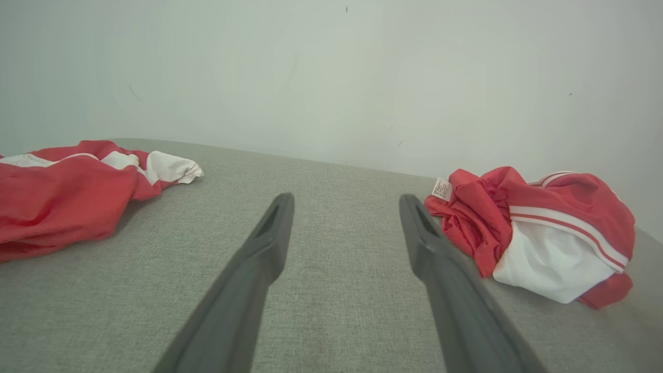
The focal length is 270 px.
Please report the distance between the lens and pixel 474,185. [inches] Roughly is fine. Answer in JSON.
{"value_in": 12}
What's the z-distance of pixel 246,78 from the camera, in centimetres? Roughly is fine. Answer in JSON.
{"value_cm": 56}
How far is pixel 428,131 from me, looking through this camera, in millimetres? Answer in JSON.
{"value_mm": 641}
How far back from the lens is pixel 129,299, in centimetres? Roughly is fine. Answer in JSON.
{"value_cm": 19}
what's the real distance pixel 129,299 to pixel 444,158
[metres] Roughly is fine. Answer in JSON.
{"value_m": 0.68}
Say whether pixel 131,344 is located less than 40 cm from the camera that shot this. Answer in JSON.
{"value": true}
